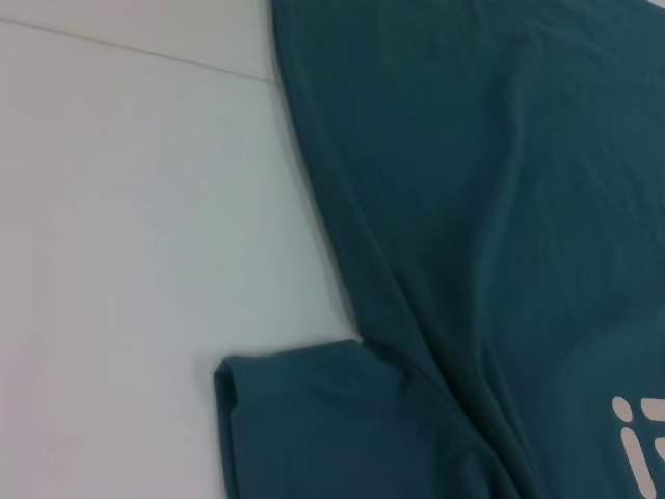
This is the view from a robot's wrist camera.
How far into the scene is the sleeve hem at x=290, y=364, counting from the camera? In mm, please.
260
depth from camera for the point at x=69, y=365
In mm, please.
226
Distance of the point at x=389, y=477 from the lens? In mm, please.
250
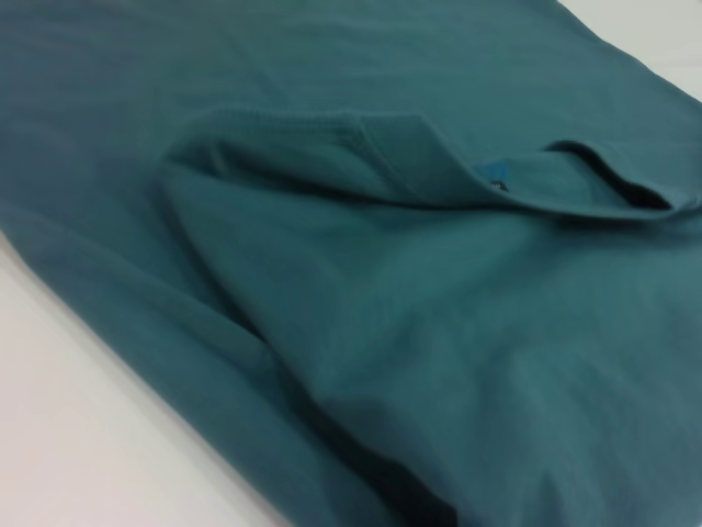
How far into the scene is the point at x=529, y=348, counting from the camera? In mm, please.
273
depth from camera for the point at x=253, y=35
In mm, please.
431
Distance of the point at x=686, y=339 from the lens? In mm, please.
307
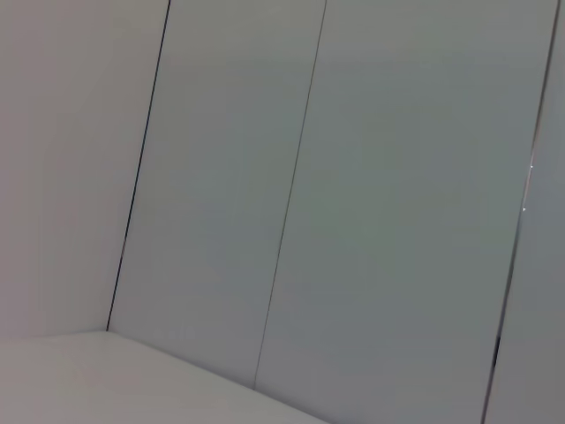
How far into the scene is the panelled wall at x=353, y=194, counting from the camera? In mm, please.
923
depth from camera for the point at x=235, y=102
In mm, please.
1077
Distance of the point at x=274, y=154 from the lens? In mm, please.
1017
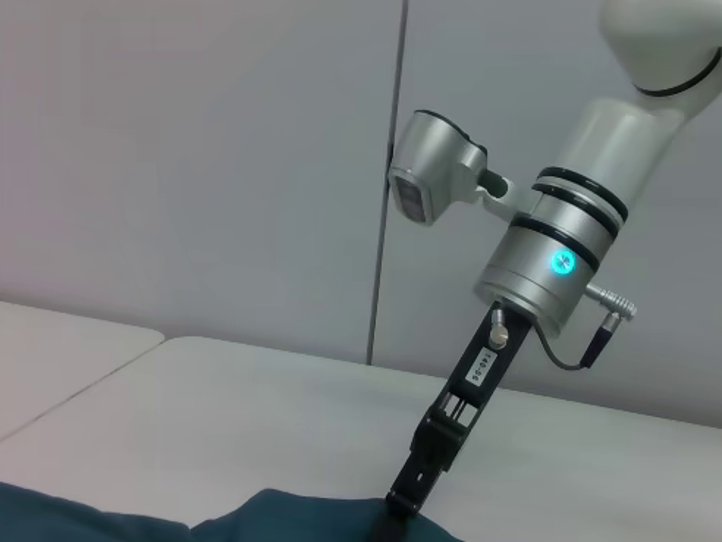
How far into the scene is the point at x=263, y=381, counting from the camera? In mm, please.
765
depth from camera for the point at x=270, y=461
In mm, please.
617
Distance of the point at x=35, y=298 from the lens? In mm, please.
907
